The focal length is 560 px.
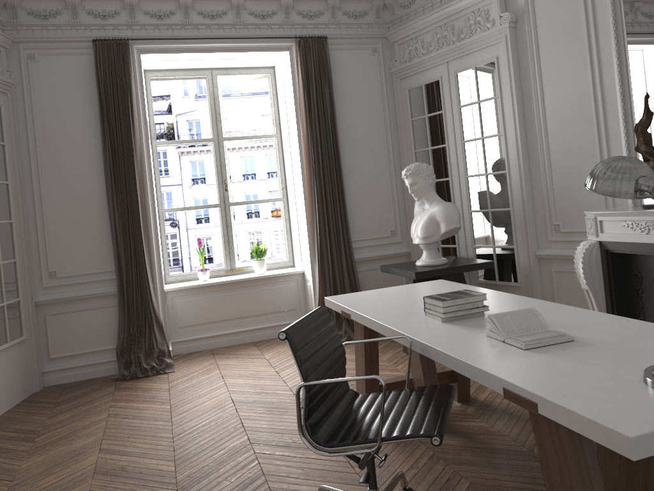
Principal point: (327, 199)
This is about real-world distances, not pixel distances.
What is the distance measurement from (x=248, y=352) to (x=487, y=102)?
10.8 feet

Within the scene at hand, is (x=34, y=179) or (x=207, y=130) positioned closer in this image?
(x=34, y=179)

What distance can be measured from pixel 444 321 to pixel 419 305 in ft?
1.52

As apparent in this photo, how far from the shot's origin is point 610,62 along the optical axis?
4.17 metres

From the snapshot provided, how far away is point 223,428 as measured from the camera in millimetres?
3677

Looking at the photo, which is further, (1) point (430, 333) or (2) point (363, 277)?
(2) point (363, 277)

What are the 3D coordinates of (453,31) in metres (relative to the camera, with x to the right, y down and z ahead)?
(1.19, -1.59, 5.34)

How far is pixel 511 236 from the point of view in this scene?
4991 millimetres

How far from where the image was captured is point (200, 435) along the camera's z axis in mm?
3598

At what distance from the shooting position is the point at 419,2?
5774 millimetres

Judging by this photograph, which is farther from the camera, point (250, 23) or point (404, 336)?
point (250, 23)

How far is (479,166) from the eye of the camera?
5.23 metres

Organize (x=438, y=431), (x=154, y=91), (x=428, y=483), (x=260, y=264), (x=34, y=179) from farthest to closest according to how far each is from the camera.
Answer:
1. (x=154, y=91)
2. (x=260, y=264)
3. (x=34, y=179)
4. (x=428, y=483)
5. (x=438, y=431)

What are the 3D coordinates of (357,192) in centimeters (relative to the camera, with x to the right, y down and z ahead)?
(33, -8, 606)

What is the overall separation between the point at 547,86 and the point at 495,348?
10.0 feet

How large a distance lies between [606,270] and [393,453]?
1946mm

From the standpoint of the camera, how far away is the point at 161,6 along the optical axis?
18.1 ft

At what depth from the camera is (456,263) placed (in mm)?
4928

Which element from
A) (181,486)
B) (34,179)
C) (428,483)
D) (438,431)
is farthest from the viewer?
(34,179)

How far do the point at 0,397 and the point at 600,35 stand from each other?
212 inches

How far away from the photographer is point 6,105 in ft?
16.2

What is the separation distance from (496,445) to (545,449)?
133cm

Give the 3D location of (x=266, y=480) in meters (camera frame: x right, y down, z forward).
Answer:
(-0.31, 1.44, 2.91)
